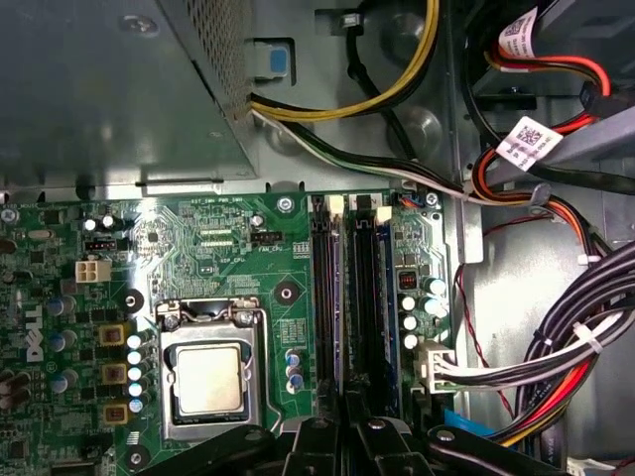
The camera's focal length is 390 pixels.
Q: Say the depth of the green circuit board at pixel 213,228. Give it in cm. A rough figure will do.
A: Estimated at 19 centimeters.
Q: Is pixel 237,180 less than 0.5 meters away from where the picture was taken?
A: yes
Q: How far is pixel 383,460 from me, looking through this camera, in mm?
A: Maybe 85 millimeters.
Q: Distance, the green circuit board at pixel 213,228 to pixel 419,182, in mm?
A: Approximately 103 millimeters.
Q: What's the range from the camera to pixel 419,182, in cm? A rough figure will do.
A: The camera is 19 centimeters from pixel 419,182.
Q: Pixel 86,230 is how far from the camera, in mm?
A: Looks like 188 millimeters.
